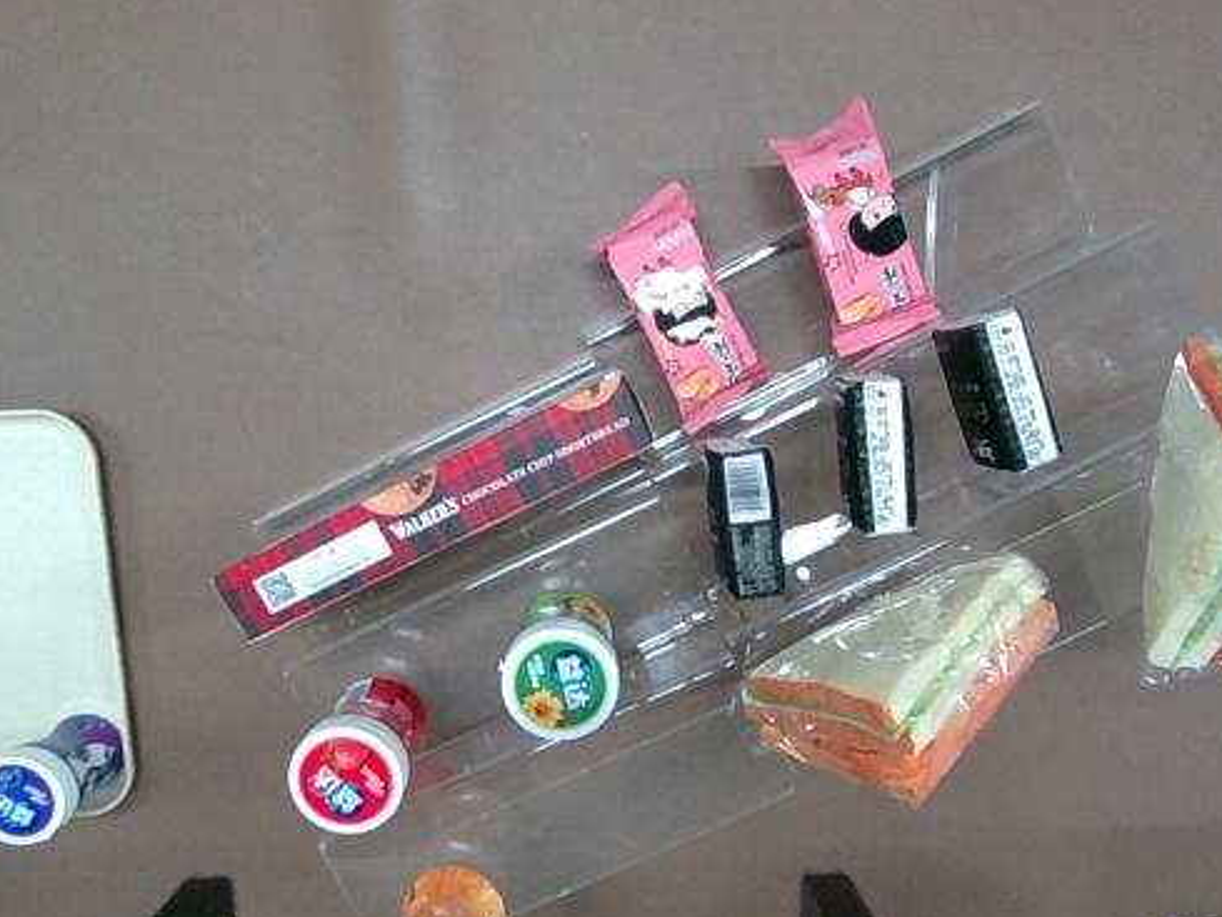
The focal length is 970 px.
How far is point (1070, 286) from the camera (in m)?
0.574
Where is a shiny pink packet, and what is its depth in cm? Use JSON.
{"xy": [658, 258], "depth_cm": 51.4}
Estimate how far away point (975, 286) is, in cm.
57.5
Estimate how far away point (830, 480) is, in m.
0.595
